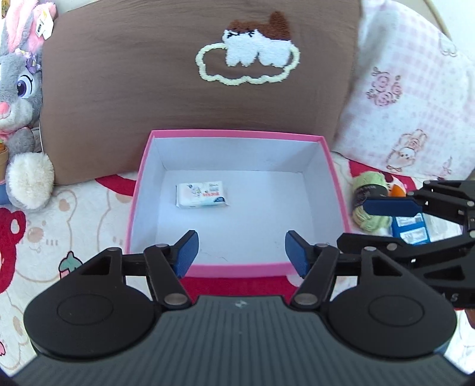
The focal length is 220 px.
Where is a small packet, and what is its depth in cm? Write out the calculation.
Pixel: (195, 194)
Opposite edges: (176, 196), (224, 193)
Span in the image = √((224 - 176)² + (196 - 193)²) = 48 px
Actual span ≈ 8.1 cm
Depth = focal length × actual span / span in the image = 220 × 8.1 / 48 = 37.1 cm
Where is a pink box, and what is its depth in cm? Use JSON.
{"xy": [279, 180], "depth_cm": 42.2}
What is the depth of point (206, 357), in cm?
3.9
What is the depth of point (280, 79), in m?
0.30
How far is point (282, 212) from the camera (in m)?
0.39
